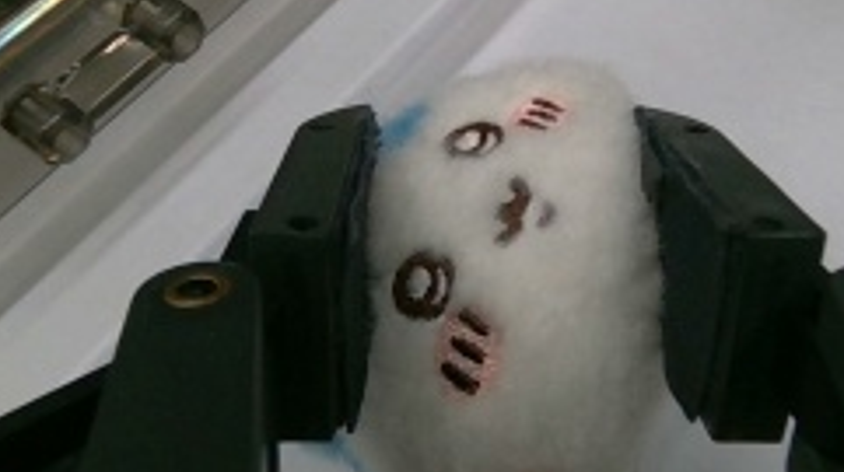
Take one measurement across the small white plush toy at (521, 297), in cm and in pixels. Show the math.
Physical size ≈ 3.3 cm
Edge pixels: (371, 288), (661, 306)
Apparent size = sqrt((661 - 371)^2 + (306 - 288)^2) = 291 px
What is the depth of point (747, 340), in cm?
7.5
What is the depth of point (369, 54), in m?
0.18
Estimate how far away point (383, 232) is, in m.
0.09
